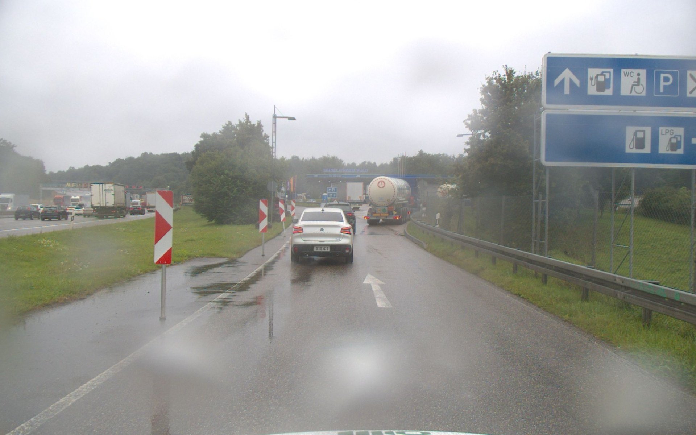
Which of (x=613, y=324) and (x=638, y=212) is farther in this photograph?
(x=638, y=212)

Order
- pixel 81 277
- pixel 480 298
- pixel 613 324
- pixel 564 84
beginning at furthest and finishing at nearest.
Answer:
pixel 564 84, pixel 81 277, pixel 480 298, pixel 613 324

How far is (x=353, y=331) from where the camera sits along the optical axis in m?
7.70

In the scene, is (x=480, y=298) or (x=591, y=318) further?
(x=480, y=298)

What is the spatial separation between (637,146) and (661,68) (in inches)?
73.5

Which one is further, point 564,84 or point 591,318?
point 564,84

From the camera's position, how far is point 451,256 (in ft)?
61.6

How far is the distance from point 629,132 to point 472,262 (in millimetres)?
5167

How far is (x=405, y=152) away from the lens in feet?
133

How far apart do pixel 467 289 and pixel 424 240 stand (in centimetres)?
1203

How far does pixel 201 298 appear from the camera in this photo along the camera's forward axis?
8.29 meters

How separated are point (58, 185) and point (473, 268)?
1069 cm

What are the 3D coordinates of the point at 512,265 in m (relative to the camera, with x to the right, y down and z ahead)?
(4.14, 1.28, 15.22)

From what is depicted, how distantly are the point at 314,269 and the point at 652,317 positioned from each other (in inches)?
363

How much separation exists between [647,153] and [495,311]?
7.46 meters

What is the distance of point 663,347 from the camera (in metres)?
6.53

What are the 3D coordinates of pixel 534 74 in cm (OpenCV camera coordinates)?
(435, -320, 1410)

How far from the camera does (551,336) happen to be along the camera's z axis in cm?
739

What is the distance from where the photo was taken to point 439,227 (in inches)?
922

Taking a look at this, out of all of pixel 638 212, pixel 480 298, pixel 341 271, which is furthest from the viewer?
pixel 341 271

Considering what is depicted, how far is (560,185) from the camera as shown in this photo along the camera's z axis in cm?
3266

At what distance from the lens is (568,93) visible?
14006 millimetres

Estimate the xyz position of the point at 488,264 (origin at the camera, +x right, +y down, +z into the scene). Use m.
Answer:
(3.53, 1.27, 15.38)
